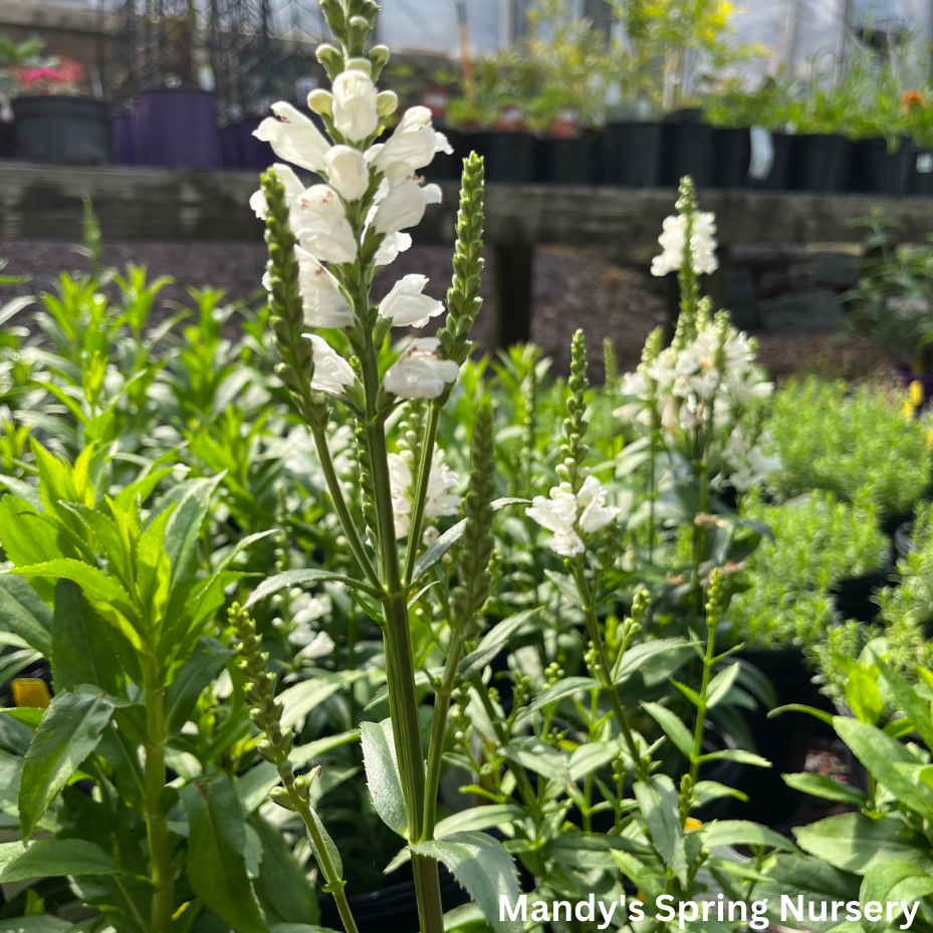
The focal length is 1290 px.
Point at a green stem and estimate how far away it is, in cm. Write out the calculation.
Position in the image: (604, 665)
Edge pixels: (573, 562), (640, 773)
Apparent size = sqrt((640 - 573)^2 + (773 - 562)^2) = 221 px
Real size: about 11.4 cm
Depth = focal length * real size / apparent size = 1290 * 11.4 / 221 = 66.5 cm
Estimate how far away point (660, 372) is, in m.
0.850
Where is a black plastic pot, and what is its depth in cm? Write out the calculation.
Position in the image: (778, 738)
Edge pixels: (766, 823), (790, 648)
Apparent size = sqrt((790 - 766)^2 + (823 - 648)^2) = 177 px
Real size: about 13.9 cm
Depth = focal length * real size / apparent size = 1290 * 13.9 / 177 = 101.3 cm
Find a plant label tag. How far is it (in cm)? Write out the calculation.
Position in the image: (761, 154)
Edge pixels: (759, 181), (762, 127)
Apparent size = sqrt((762 - 759)^2 + (181 - 127)^2) = 54 px
Real size: about 9.2 cm
Depth = focal length * real size / apparent size = 1290 * 9.2 / 54 = 219.8 cm
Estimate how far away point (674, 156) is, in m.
2.028
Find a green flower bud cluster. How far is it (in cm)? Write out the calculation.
Position in the image: (289, 306)
Edge pixels: (269, 170), (307, 423)
Apparent size = sqrt((307 - 269)^2 + (423 - 170)^2) = 256 px
Real size: about 10.1 cm
Depth = focal length * real size / apparent size = 1290 * 10.1 / 256 = 50.9 cm
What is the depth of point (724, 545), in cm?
89.0
